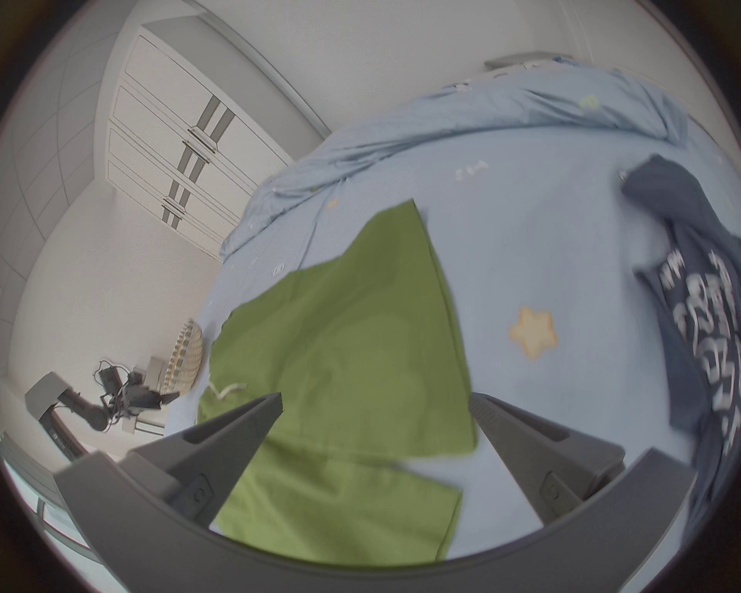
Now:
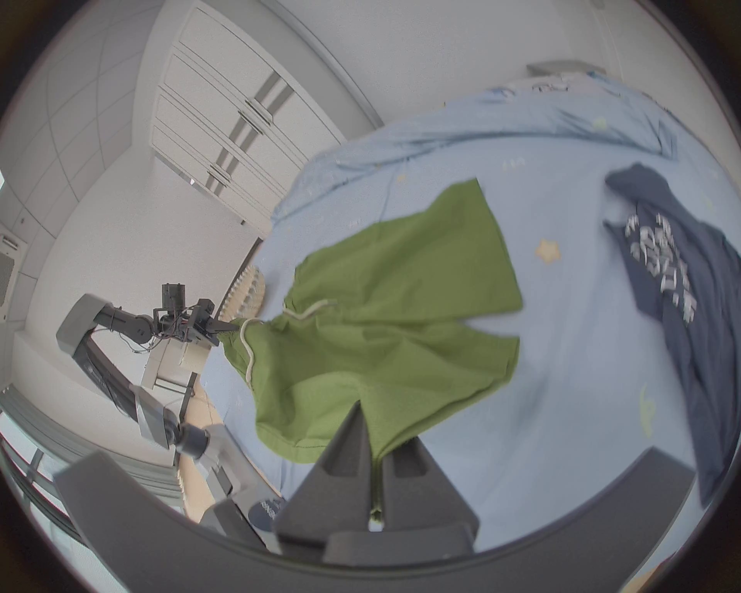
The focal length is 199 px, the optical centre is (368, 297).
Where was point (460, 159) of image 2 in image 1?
[400, 173]
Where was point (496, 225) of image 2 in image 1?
[443, 279]
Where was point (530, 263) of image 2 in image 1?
[498, 360]
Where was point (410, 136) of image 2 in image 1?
[344, 151]
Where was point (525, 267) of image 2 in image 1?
[489, 369]
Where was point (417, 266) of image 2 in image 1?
[325, 352]
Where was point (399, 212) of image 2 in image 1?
[321, 255]
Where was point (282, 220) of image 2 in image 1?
[230, 256]
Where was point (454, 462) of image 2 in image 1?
out of view
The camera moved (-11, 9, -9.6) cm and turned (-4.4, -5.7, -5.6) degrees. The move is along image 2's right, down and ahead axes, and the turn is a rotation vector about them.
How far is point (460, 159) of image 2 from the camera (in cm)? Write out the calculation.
Match in image 1: (400, 173)
Lens distortion: too large to triangulate
Depth ~ 40.4 cm
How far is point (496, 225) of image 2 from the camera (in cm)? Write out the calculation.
Match in image 1: (443, 279)
Lens distortion: too large to triangulate
Depth ~ 26.8 cm
